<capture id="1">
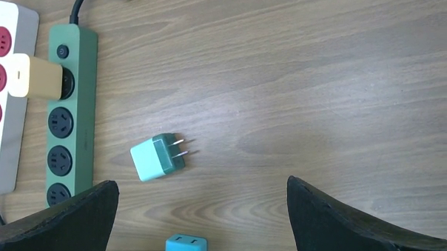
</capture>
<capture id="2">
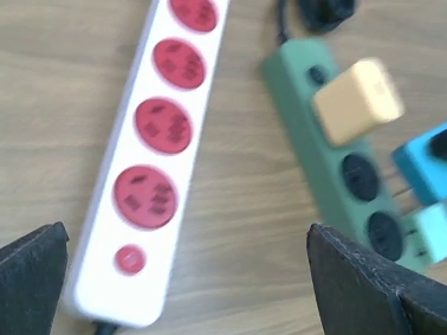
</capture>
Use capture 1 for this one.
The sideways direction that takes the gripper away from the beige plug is right.
